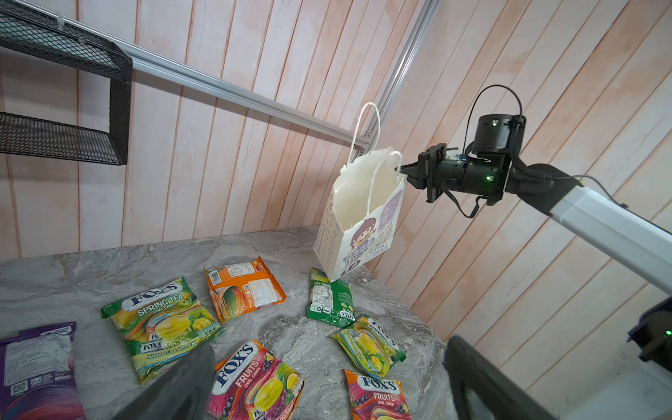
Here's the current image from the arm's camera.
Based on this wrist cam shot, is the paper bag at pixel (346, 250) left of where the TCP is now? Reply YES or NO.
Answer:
NO
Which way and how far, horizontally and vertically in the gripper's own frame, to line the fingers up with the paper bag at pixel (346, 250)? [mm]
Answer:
35 millimeters to the right, then 199 millimeters down
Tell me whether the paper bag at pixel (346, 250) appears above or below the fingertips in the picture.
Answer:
above
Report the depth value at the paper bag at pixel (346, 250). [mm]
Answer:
497 millimeters
